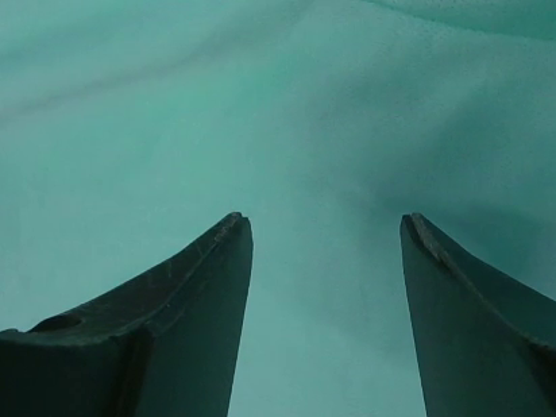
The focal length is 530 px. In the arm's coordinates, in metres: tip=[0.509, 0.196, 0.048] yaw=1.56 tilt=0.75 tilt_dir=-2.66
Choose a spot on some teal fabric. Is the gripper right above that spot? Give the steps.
Teal fabric: pixel (475, 29)
Going straight down, the gripper lands at: (366, 191)
Offset right in the image: about 0.033 m
Offset up in the image: about 0.053 m
Image right, in the arm's axes = (cos(yaw), sin(yaw)) = (cos(1.56), sin(1.56)) = (0.011, 1.000)
Image up, in the arm's axes = (-sin(yaw), cos(yaw)) = (-1.000, 0.011)
Move = offset right * image right + offset up * image up = 0.033 * (0.011, 1.000) + 0.053 * (-1.000, 0.011) = (-0.053, 0.034) m
Target = tip + move = (0.509, 0.196) + (-0.053, 0.034) = (0.456, 0.230) m
Length of the move = sqrt((-0.053)^2 + 0.034^2) = 0.063 m
Lined up (within 0.02 m)? 0.063 >= 0.02, so no
